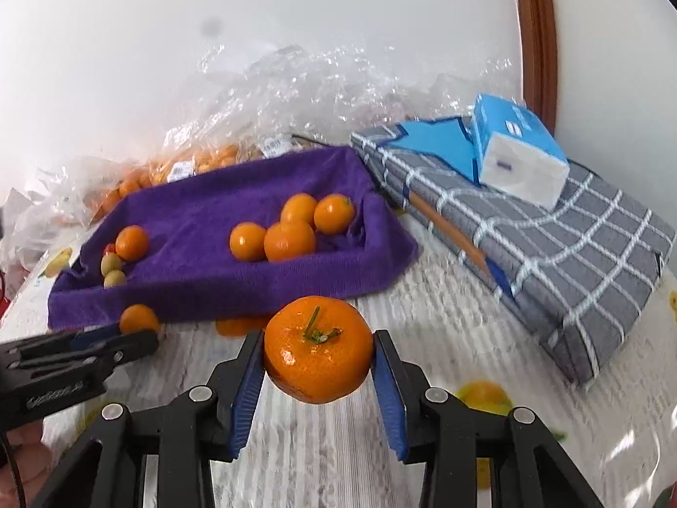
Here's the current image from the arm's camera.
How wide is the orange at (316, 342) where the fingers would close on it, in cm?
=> I'd say 4.0cm.
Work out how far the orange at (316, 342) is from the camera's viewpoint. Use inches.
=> Approximately 4.0in.
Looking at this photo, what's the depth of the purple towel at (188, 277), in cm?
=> 20.1cm.
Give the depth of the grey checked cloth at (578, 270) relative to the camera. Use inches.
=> Depth: 6.3in.
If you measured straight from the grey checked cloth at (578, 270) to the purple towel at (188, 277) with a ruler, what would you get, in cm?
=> About 28.5cm.
